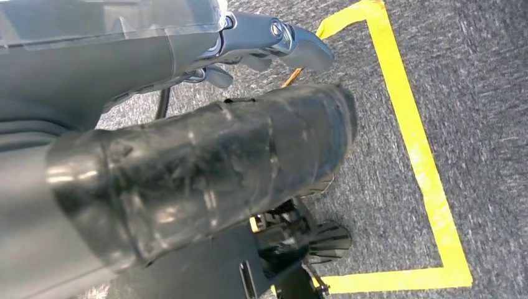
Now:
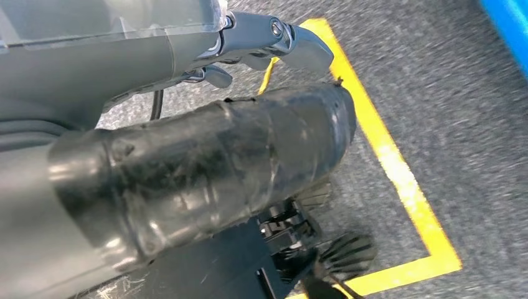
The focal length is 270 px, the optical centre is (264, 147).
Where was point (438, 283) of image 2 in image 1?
[444, 294]
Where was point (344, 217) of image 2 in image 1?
[361, 213]
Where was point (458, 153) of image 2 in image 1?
[498, 171]
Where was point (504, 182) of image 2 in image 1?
out of view
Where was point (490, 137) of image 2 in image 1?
out of view
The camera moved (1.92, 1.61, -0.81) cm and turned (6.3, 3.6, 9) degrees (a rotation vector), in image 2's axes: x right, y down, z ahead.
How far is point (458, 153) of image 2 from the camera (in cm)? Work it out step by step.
In image 1: (498, 171)
Lens distortion: small
Without the rotation = (498, 171) rotated by (-6.3, -3.6, -9) degrees = (475, 165)
Disparity in x = 475 - 458 = 17 px
Pixels from centre = 475 - 264 = 211 px
Depth = (focal length * move right - pixels from centre * move ahead) / disparity = (270 * 1.92 - 211 * (-0.81)) / 17 = (518.4 - (-170.91)) / 17 = 689.31 / 17 = 40.5 cm
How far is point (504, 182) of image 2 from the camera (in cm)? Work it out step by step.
In image 1: out of view, so can't triangulate
Depth: about 38.8 cm
